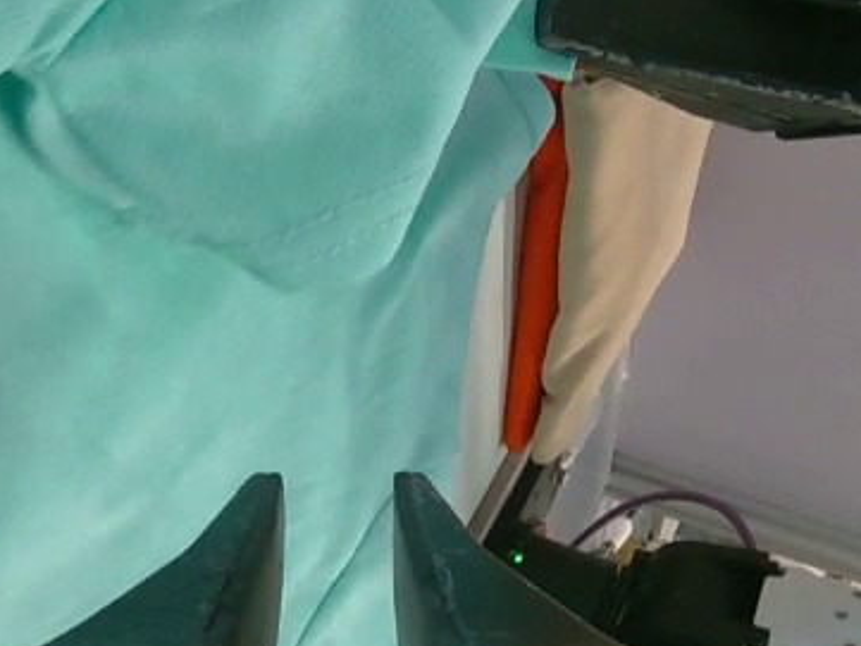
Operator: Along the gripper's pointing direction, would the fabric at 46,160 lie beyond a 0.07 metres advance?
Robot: no
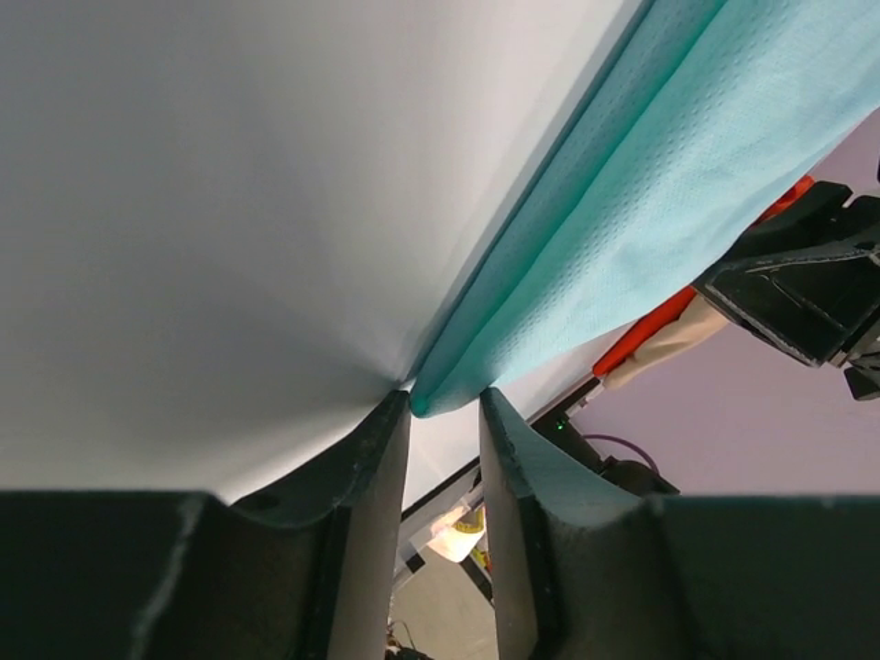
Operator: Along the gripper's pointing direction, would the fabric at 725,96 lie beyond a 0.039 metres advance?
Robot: no
